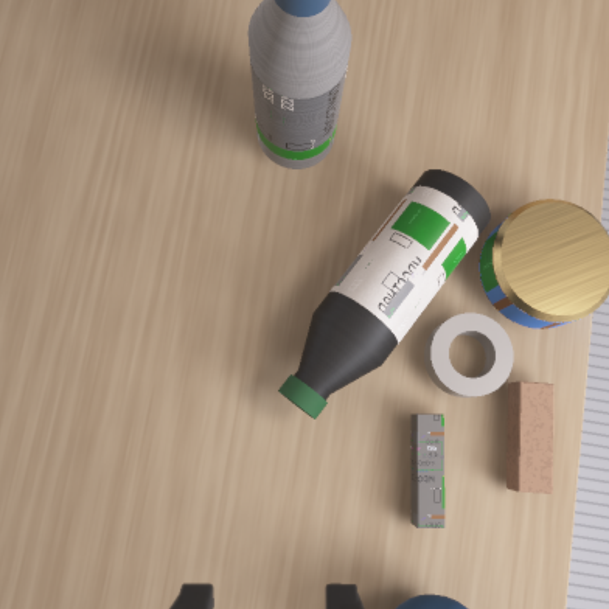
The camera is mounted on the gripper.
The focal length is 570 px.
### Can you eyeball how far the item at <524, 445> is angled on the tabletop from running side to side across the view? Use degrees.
86

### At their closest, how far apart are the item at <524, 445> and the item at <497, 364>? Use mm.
8

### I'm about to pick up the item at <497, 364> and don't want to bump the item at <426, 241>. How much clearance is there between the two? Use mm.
17

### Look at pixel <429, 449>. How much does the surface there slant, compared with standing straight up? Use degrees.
90

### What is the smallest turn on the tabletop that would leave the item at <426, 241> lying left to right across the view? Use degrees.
52

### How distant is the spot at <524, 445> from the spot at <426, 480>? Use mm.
68

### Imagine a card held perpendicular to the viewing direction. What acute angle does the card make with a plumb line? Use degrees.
78

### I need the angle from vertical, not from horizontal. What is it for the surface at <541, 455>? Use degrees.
90

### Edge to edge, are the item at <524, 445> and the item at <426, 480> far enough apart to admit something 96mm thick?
nope

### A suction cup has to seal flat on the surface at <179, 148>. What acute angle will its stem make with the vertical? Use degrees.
0

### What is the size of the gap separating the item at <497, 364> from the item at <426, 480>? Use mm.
16

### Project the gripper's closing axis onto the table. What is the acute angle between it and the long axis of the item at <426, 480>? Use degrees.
89

